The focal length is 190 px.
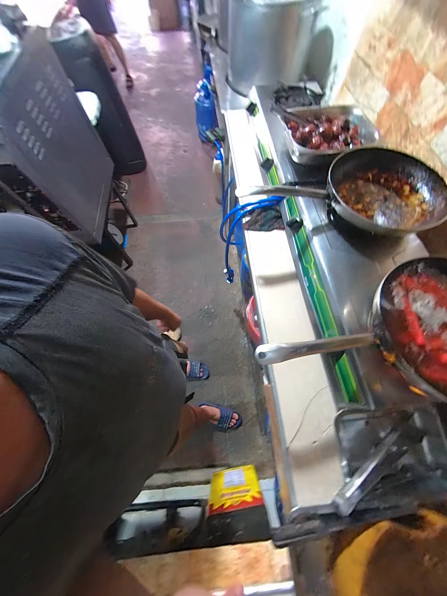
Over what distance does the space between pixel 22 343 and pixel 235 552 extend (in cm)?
71.1

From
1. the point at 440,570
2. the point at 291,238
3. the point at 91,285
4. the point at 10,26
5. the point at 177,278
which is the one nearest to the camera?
the point at 91,285

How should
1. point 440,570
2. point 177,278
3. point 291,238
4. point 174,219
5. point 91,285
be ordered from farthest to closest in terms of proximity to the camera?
point 174,219 → point 177,278 → point 291,238 → point 440,570 → point 91,285

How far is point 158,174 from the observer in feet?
7.099

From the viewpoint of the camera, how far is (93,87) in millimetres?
1512

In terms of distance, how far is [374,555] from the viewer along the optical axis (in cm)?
35.7

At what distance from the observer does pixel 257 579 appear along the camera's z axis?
417 millimetres

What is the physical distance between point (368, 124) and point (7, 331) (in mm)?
1118

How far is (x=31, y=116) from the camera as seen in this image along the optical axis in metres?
0.829

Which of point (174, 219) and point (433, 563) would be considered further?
point (174, 219)

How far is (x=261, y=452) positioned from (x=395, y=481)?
0.850 metres

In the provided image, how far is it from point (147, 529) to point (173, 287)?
1.385 m

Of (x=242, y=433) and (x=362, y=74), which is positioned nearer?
(x=362, y=74)

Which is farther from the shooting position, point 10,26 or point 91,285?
point 10,26

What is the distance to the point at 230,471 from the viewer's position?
97.7cm

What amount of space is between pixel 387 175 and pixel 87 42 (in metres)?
2.000

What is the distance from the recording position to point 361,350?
500mm

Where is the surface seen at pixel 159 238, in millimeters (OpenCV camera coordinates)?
(-618, -569, 1840)

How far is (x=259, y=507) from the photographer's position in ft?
2.312

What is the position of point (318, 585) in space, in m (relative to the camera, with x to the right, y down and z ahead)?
(0.198, 0.597, 0.397)

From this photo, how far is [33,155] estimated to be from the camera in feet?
2.637

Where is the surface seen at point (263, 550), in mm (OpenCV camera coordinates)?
(100, 630, 478)

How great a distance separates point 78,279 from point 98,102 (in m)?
1.985
